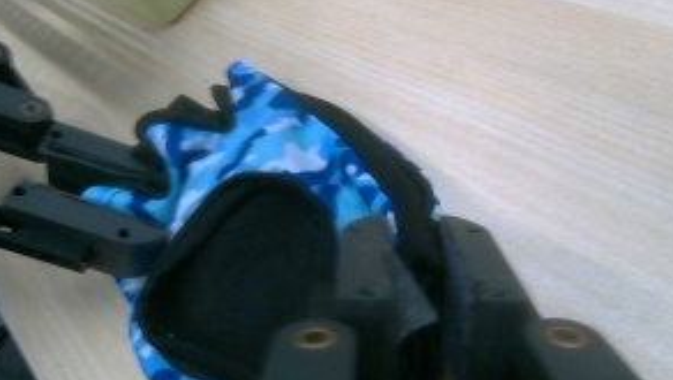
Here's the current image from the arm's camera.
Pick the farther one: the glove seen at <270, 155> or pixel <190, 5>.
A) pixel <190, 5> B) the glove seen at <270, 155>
A
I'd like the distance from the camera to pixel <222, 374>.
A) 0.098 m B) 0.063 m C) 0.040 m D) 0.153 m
A
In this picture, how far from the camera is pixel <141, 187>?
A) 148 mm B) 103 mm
A
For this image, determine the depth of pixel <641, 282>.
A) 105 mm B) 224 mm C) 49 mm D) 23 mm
A
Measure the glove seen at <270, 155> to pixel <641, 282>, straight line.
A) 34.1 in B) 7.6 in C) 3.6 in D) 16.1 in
C
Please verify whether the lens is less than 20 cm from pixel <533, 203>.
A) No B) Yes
B
